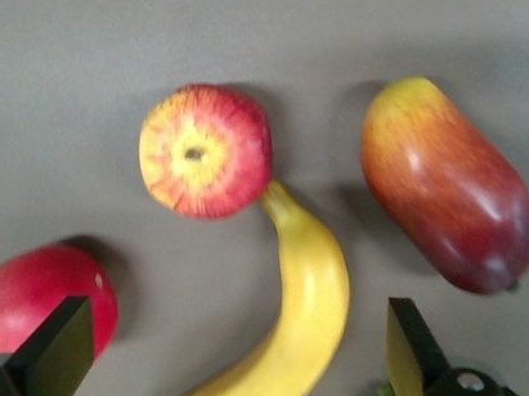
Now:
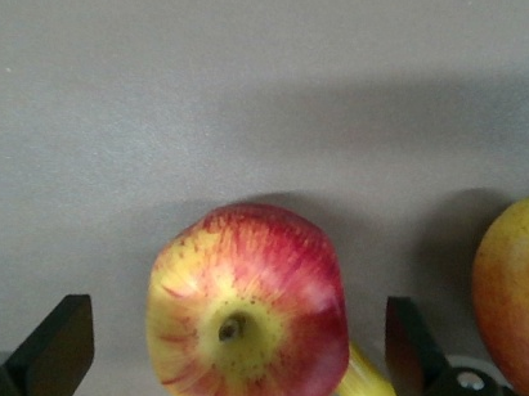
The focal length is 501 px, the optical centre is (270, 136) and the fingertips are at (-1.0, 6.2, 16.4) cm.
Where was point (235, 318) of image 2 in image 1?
[195, 146]
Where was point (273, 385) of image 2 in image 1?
[219, 187]
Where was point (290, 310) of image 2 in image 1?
[229, 141]
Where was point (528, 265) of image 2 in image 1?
[386, 120]
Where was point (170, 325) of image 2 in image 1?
[154, 150]
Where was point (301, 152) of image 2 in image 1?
[250, 54]
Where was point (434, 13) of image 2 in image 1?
out of view
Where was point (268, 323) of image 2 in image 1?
[215, 149]
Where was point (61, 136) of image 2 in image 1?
[77, 41]
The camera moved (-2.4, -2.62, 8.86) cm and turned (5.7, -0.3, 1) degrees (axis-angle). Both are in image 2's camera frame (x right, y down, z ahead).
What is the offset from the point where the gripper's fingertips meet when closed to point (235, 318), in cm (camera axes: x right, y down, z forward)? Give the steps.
In image 1: (195, 146)
Lens distortion: small
Without the rotation = (195, 146) rotated by (-5.7, 0.3, -1) degrees = (198, 197)
Parallax in y = 197 − 318 = -121 px
Pixels from centre = 197 − 136 = 61 px
Depth = (focal length × move down − pixels from centre × move ahead) ÷ parallax = (501 × (-2.62) − 61 × 8.86) ÷ (-121) = (-1312.62 − 540.46) ÷ (-121) = -1853.08 ÷ (-121) = 15.3 cm
Right of the camera = (x − centre x) × depth ÷ focal length = (235 − 270) × 15.3 ÷ 501 = -1.1 cm
Down from the camera = (y − centre y) × depth ÷ focal length = (318 − 136) × 15.3 ÷ 501 = 5.6 cm
From the fingertips = (right, down, depth) − fingertips = (-1.1, 5.6, 15.3) − (-1.0, 6.2, 16.4) = (-0.1, -0.6, -1.1) cm
Between the fingers? yes
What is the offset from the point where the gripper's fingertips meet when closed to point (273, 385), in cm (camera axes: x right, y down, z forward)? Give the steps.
In image 1: (219, 187)
Lens distortion: small
Without the rotation = (219, 187) rotated by (-5.7, 0.3, -1) degrees = (222, 239)
Parallax in y = 239 − 385 = -146 px
Pixels from centre = 239 − 136 = 103 px
Depth = (focal length × move down − pixels from centre × move ahead) ÷ parallax = (501 × (-2.62) − 103 × 8.86) ÷ (-146) = (-1312.62 − 912.58) ÷ (-146) = -2225.2 ÷ (-146) = 15.2 cm
Right of the camera = (x − centre x) × depth ÷ focal length = (273 − 270) × 15.2 ÷ 501 = 0.1 cm
Down from the camera = (y − centre y) × depth ÷ focal length = (385 − 136) × 15.2 ÷ 501 = 7.6 cm
From the fingertips = (right, down, depth) − fingertips = (0.1, 7.6, 15.2) − (-1.0, 6.2, 16.4) = (1.1, 1.4, -1.2) cm
Between the fingers? maybe
